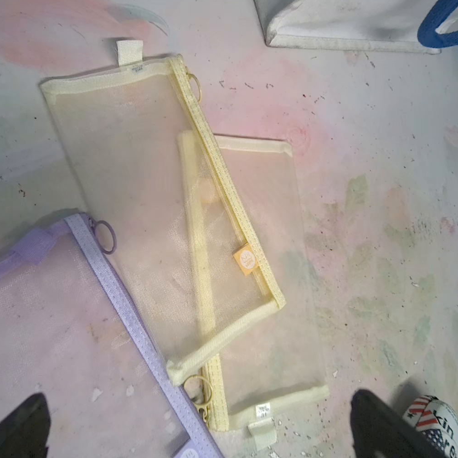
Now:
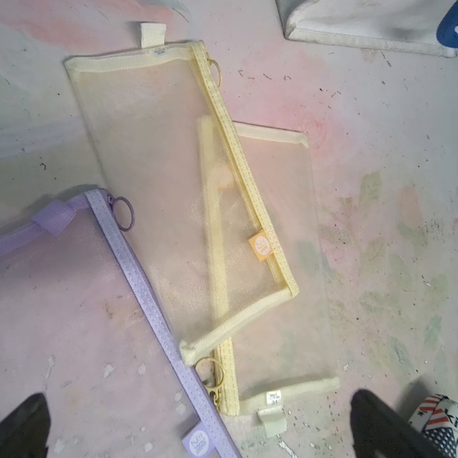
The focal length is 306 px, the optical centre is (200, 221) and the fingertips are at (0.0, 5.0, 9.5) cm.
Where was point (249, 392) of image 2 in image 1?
[239, 406]
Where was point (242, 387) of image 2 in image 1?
[231, 402]
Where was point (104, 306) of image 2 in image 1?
[89, 331]
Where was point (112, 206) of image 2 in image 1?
[94, 229]
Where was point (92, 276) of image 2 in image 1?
[76, 301]
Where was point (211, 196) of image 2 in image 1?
[194, 211]
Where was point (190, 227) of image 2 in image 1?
[174, 244]
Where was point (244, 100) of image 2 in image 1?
[226, 112]
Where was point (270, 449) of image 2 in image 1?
out of view
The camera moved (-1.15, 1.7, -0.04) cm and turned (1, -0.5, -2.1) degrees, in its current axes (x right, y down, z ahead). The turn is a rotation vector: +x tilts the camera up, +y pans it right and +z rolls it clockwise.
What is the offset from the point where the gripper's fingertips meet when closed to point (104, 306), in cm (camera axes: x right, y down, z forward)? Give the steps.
Same point in image 1: (89, 331)
Lens distortion: small, but non-square pixels can throw off triangulation
Depth by eye ≈ 21.6 cm
Right of the camera ≈ -6.8 cm
Down from the camera ≈ 5.6 cm
Offset = (right, down, depth) - fingertips = (-6.8, 5.6, 21.6) - (0.0, 5.0, 9.5) = (-6.8, 0.6, 12.1) cm
Is that point where the fingertips would close? no
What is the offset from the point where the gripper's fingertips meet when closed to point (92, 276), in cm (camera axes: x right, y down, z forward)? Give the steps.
Same point in image 1: (76, 301)
Lens distortion: small, but non-square pixels can throw off triangulation
Depth by eye ≈ 21.6 cm
Right of the camera ≈ -7.6 cm
Down from the camera ≈ 3.6 cm
Offset = (right, down, depth) - fingertips = (-7.6, 3.6, 21.6) - (0.0, 5.0, 9.5) = (-7.6, -1.4, 12.1) cm
Is that point where the fingertips would close? no
